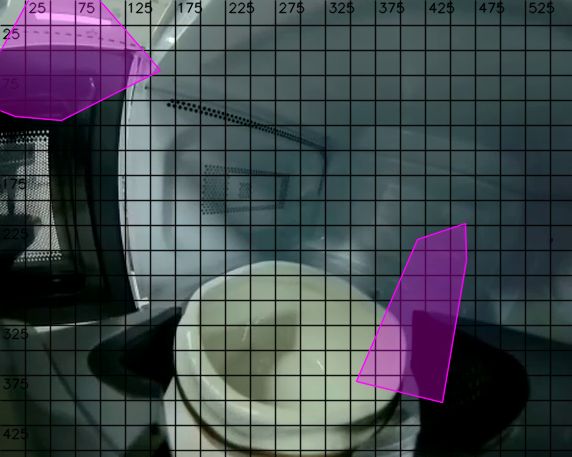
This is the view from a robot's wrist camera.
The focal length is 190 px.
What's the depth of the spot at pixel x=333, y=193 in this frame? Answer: 29.6 centimeters
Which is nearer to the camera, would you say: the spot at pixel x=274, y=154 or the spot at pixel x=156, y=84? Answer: The spot at pixel x=156, y=84
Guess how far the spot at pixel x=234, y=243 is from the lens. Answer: 23.4 centimeters
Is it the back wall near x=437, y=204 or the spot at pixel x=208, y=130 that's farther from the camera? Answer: The back wall near x=437, y=204
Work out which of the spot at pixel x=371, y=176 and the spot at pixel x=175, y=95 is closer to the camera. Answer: The spot at pixel x=175, y=95
